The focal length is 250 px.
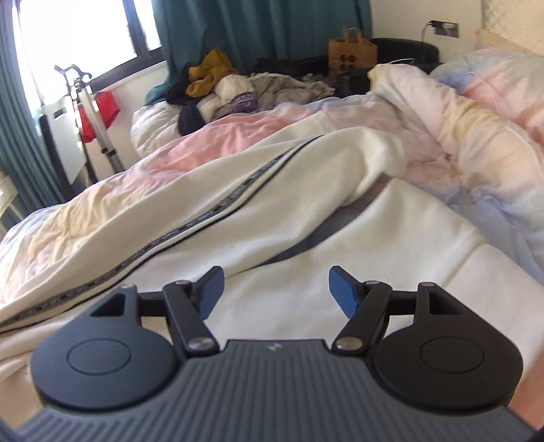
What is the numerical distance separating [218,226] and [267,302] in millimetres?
125

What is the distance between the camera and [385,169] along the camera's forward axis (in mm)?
282

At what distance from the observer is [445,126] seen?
0.413m

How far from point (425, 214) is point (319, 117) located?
24.7cm

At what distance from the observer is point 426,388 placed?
0.038 meters

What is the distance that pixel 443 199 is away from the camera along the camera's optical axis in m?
0.311

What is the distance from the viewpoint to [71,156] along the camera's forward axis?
80.5 centimetres

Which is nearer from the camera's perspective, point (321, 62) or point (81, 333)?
point (81, 333)

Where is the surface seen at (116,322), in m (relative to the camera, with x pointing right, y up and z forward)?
(-0.044, -0.031, 0.055)

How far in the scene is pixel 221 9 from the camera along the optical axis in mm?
1086

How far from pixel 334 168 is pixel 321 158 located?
0.073 ft

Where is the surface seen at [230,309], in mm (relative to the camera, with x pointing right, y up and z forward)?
(-47, -99, 239)

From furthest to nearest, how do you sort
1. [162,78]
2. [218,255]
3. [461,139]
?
1. [162,78]
2. [461,139]
3. [218,255]

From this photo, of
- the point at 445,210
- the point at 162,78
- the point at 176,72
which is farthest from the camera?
the point at 162,78

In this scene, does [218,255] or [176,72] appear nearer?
[218,255]

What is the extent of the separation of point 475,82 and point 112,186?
91.1cm

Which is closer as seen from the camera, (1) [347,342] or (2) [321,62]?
(1) [347,342]

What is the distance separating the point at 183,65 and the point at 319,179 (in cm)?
124.2

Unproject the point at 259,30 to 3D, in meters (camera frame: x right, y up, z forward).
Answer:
(-0.107, 1.078, 1.237)

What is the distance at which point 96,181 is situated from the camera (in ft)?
3.489

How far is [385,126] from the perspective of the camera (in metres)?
0.464

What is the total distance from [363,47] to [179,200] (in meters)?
1.372

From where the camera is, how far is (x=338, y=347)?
5.5 cm
